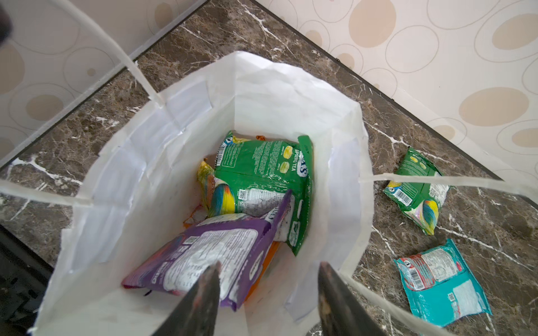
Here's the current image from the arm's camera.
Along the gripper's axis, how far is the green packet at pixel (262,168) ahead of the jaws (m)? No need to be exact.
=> 0.15 m
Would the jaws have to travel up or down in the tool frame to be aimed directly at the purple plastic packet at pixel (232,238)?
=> down
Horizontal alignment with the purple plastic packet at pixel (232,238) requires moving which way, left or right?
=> left
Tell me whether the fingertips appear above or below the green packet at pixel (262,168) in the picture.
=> below
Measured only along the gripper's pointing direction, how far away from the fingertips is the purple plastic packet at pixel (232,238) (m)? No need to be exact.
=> 0.06 m
